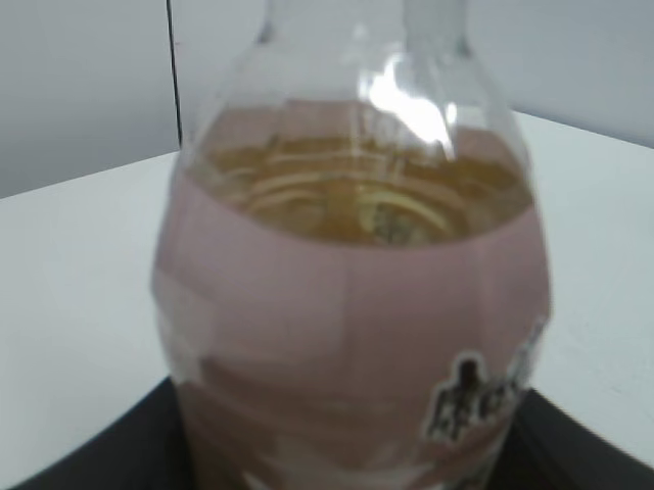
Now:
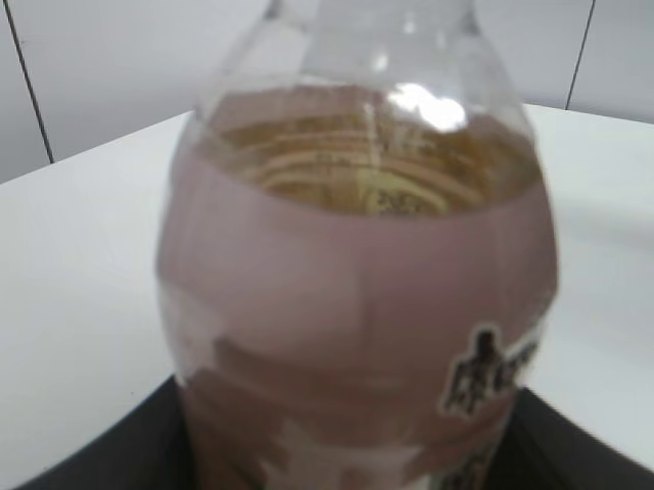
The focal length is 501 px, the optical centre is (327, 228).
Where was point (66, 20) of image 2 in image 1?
[218, 20]
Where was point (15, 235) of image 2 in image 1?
[151, 209]
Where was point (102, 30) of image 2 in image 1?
[247, 31]
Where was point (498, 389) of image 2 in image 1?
on the gripper
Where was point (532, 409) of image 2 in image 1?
on the gripper
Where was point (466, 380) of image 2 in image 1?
on the gripper
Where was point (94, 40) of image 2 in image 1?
[238, 40]
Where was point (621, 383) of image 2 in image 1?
out of view
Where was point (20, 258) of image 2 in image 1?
[155, 231]
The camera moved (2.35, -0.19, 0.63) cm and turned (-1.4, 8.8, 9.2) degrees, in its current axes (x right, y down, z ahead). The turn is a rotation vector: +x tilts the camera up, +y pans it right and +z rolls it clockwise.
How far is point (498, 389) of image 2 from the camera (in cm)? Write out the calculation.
Same point in image 1: it moves with the camera, so can't triangulate
Depth ≈ 9.4 cm
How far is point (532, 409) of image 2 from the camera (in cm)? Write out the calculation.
Same point in image 1: it moves with the camera, so can't triangulate
Depth ≈ 8.6 cm
